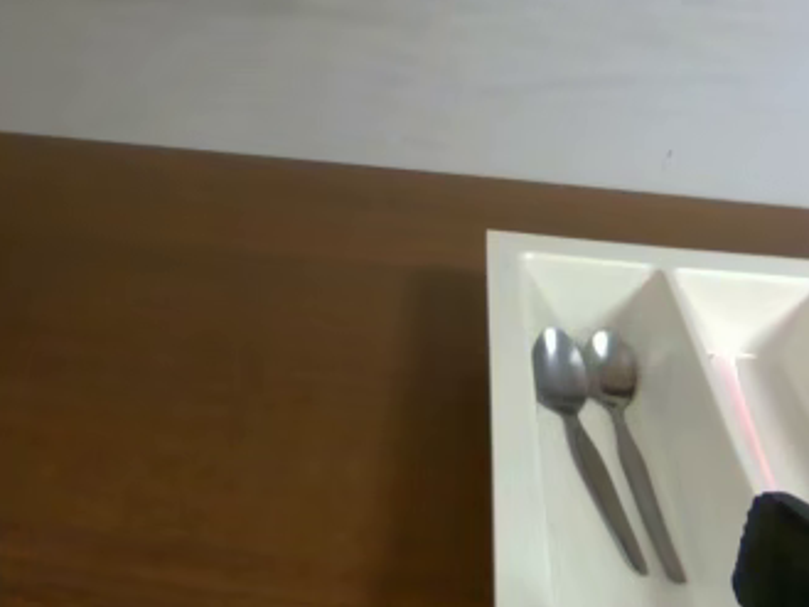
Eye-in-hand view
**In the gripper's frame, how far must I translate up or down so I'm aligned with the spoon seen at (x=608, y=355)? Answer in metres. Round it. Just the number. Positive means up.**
-0.15

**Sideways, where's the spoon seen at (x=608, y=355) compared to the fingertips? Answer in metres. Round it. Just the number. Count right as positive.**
+0.12

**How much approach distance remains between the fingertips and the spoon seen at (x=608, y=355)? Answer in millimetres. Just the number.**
270

